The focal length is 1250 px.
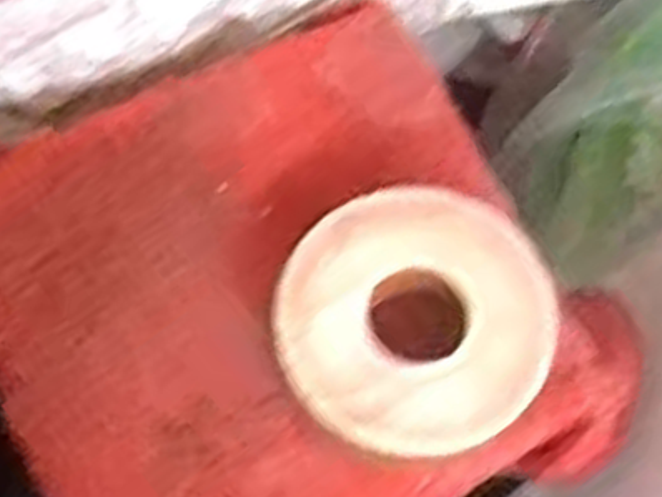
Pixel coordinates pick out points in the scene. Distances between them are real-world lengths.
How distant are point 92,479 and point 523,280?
171 millimetres

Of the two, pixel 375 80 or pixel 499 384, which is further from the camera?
pixel 375 80

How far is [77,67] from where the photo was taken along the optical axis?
1.742ft

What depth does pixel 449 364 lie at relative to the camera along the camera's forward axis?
0.44 m

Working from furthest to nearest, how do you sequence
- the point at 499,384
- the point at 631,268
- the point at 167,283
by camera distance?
the point at 631,268, the point at 167,283, the point at 499,384

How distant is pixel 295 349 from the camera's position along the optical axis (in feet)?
1.45

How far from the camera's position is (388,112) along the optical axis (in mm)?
519

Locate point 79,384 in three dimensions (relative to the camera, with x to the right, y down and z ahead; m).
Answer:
(-0.093, 0.050, 0.464)

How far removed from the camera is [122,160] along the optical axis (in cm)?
49.3

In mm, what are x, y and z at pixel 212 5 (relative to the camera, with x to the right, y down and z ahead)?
(-49, -100, 528)

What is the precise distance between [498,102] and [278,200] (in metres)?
0.28

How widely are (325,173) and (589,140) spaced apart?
0.24 meters

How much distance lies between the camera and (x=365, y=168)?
0.51 meters

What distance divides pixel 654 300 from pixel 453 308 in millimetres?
199

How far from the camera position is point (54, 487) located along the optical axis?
450 millimetres

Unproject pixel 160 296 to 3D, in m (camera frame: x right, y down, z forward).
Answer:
(-0.064, 0.018, 0.477)

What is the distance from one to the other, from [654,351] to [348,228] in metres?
0.21

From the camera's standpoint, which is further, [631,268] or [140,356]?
[631,268]

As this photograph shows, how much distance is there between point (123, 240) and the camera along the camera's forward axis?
1.585 feet

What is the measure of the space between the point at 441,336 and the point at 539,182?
0.27m

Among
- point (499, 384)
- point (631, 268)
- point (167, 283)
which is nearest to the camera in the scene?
point (499, 384)

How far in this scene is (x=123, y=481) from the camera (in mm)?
451

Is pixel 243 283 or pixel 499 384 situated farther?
pixel 243 283
